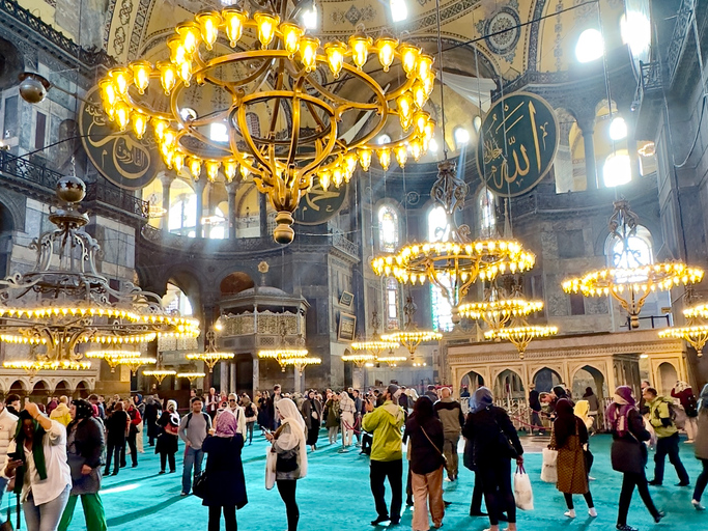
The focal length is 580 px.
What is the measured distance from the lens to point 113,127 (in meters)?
12.3

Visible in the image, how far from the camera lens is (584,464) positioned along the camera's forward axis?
495 centimetres

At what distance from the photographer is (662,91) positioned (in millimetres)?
11607

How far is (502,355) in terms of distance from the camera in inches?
535

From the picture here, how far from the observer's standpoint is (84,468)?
4076mm

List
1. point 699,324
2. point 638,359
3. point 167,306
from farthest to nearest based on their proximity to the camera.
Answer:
1. point 167,306
2. point 638,359
3. point 699,324

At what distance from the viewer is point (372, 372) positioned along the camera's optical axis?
21501mm

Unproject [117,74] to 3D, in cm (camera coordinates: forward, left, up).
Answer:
(485, 197, 160)

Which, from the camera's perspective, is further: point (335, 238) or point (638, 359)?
point (335, 238)

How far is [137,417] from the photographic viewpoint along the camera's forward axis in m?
9.95

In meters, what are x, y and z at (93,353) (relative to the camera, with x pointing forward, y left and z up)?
(12.74, 5.72, -1.92)

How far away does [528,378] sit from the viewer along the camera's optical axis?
13.3 meters

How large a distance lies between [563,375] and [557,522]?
8.45 meters

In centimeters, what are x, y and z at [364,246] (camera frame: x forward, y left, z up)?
(2202, -39, 73)

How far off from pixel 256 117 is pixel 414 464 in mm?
17842

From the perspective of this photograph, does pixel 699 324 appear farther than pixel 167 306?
No

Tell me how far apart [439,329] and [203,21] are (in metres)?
19.4

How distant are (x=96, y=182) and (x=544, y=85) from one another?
12.9 meters

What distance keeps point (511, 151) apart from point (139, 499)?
6949mm

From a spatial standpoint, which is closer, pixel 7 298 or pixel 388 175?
pixel 7 298

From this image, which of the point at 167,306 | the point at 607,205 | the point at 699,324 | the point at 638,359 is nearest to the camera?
the point at 699,324

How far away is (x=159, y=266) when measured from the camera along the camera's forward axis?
63.6 feet

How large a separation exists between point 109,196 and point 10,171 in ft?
8.15
